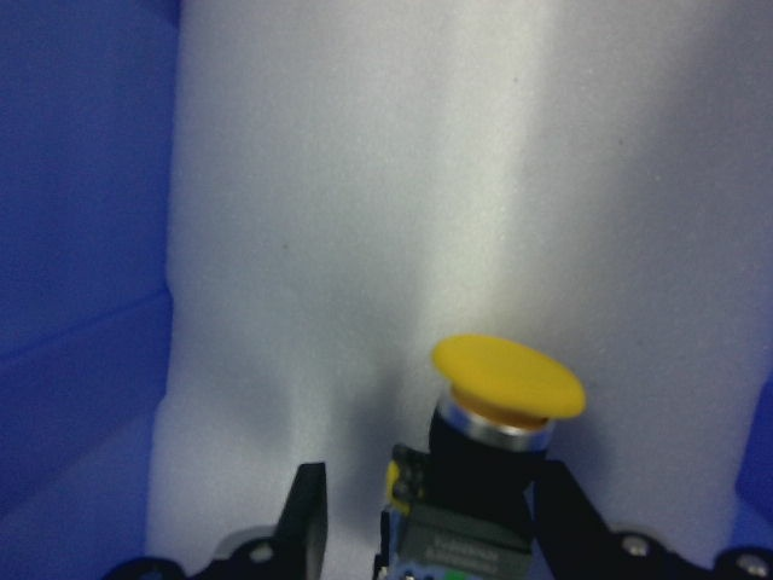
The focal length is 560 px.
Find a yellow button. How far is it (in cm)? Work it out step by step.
Position in the image: (505, 381)
Endpoints: (434, 360), (583, 406)
Apparent span = sqrt((583 - 434)^2 + (406 - 360)^2) = 156 px
Actual span: about 4.1 cm
Depth = focal length * actual span / apparent span = 560 * 4.1 / 156 = 14.7 cm
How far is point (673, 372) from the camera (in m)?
0.16
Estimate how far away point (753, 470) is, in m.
0.16
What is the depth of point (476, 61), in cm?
15.1
